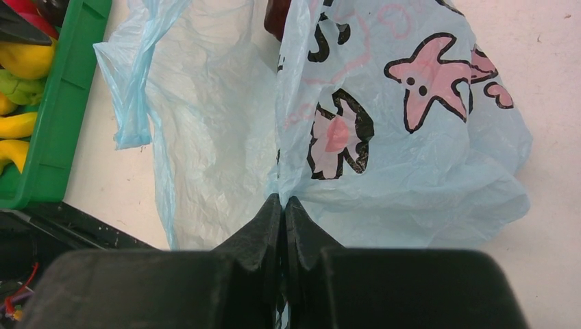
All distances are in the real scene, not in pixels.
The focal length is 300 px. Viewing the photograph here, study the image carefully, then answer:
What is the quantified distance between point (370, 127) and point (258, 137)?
188 millimetres

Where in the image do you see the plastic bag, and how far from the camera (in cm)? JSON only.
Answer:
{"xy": [410, 150], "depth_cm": 16.1}

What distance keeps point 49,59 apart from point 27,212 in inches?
9.27

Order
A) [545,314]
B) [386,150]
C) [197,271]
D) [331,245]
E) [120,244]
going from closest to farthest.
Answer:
[197,271], [331,245], [386,150], [545,314], [120,244]

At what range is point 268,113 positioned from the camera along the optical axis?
1.090 feet

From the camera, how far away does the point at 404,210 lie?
17.5cm

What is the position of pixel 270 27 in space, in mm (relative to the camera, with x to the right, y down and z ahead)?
(-18, -140, 305)

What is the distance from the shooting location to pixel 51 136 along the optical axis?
40.5cm

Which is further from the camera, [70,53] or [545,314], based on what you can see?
[70,53]

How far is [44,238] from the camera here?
1.369ft

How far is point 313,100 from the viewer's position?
5.51 inches

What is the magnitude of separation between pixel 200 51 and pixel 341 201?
230mm

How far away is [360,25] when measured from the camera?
0.155 meters

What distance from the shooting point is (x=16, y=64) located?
15.71 inches

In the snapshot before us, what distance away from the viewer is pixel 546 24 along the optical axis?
266 mm

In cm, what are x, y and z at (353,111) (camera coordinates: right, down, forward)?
(3.3, -2.7, 15.1)

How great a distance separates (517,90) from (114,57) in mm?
358

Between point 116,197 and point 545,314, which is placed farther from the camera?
point 116,197
